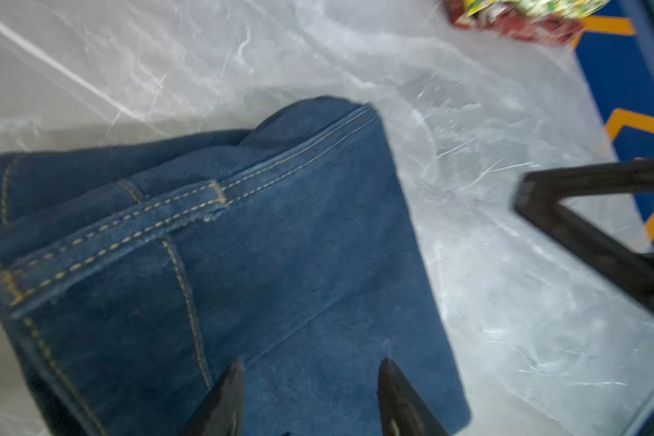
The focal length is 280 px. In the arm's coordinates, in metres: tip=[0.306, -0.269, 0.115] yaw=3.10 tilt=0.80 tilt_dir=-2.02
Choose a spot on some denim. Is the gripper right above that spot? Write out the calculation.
Denim: at (167, 258)
Where the gripper would land: (265, 346)
Error right in the picture ≈ -0.051 m
Error up in the picture ≈ 0.040 m
Picture right, in the arm's axes = (cos(yaw), sin(yaw)) = (cos(3.10), sin(3.10)) = (-0.999, 0.042)
Picture up, in the arm's axes = (-sin(yaw), cos(yaw)) = (-0.042, -0.999)
Move = error right × picture right + error up × picture up = -0.051 × (-0.999, 0.042) + 0.040 × (-0.042, -0.999) = (0.049, -0.042) m
Goal = tip + move = (0.306, -0.269) + (0.049, -0.042) = (0.355, -0.311) m
Distance to move = √(0.049² + (-0.042)²) = 0.065 m
Lined up (within 0.02 m)? 0.065 ≥ 0.02, so no
